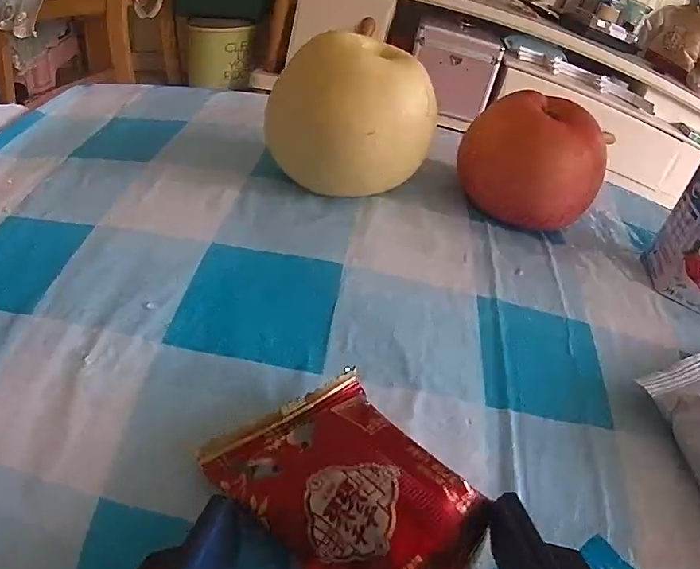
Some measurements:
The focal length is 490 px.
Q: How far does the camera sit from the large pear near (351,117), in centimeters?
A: 19.7 cm
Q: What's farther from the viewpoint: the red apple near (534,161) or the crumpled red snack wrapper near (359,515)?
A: the red apple
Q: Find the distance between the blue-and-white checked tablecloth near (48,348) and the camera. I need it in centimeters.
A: 14.7 cm
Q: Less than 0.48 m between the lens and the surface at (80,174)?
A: yes
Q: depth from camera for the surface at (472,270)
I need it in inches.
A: 8.4 in
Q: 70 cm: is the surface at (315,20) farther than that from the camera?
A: yes
